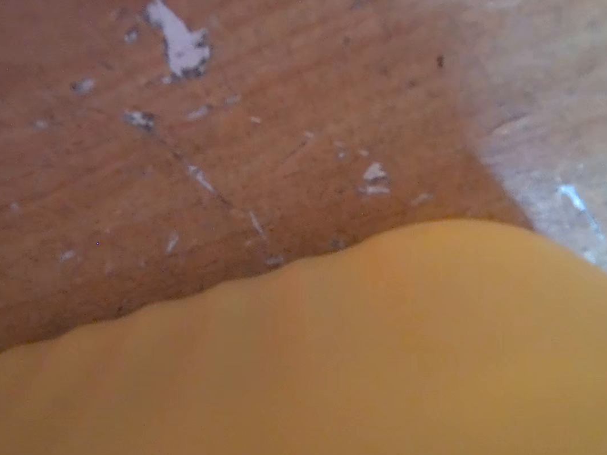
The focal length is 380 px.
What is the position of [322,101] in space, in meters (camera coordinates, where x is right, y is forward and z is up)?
(0.003, 0.068, 0.022)

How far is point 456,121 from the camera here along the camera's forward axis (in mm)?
73

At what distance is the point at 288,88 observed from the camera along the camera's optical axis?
0.067 meters

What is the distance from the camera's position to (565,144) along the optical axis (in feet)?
0.256

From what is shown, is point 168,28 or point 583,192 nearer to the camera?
point 168,28

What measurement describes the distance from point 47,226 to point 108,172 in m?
0.017

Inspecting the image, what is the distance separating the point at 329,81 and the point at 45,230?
6.2cm

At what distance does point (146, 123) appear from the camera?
0.218ft

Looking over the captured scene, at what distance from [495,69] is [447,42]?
0.011 meters

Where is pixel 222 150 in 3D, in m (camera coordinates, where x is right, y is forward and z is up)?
(-0.015, 0.070, 0.014)

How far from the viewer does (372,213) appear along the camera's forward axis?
80mm

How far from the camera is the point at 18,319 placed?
82 millimetres

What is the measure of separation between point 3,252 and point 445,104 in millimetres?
91

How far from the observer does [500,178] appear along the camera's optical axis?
80mm

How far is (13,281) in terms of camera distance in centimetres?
7.8

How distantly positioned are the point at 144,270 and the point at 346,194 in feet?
0.148

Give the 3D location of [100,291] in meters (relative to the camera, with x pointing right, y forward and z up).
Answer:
(-0.044, 0.081, -0.013)

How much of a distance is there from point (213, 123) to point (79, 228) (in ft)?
0.112

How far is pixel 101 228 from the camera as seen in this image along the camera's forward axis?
7.5cm
